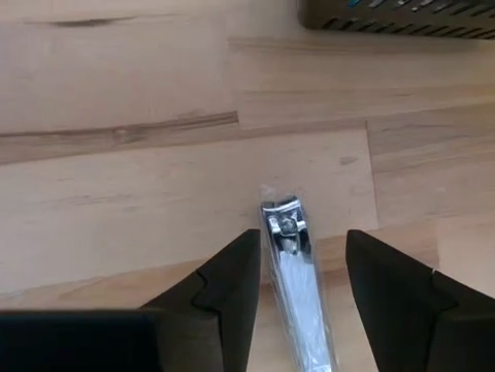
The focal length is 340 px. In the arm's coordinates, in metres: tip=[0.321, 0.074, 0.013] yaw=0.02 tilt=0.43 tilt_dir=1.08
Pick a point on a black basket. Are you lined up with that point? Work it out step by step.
Black basket: pixel (444, 19)
Going straight down, the gripper lands at: (293, 241)
Error right in the image ≈ 0.049 m
Error up in the image ≈ 0.078 m
Image right, in the arm's axes = (cos(yaw), sin(yaw)) = (cos(0.02), sin(0.02)) = (1.000, 0.020)
Image up, in the arm's axes = (-sin(yaw), cos(yaw)) = (-0.020, 1.000)
Move = error right × image right + error up × image up = 0.049 × (1.000, 0.020) + 0.078 × (-0.020, 1.000) = (0.047, 0.079) m
Goal = tip + move = (0.321, 0.074) + (0.047, 0.079) = (0.368, 0.153) m
Distance to move = √(0.047² + 0.079²) = 0.092 m
Lined up (within 0.02 m)? 0.092 ≥ 0.02, so no
